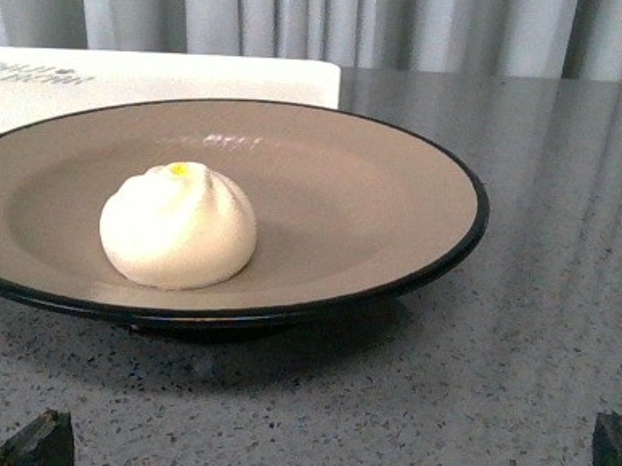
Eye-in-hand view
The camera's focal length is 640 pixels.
Does reaching the pale bun mean moving the hand left or right?
=> left
distance camera the pale bun
Measure in inches.
=> around 8.6 inches
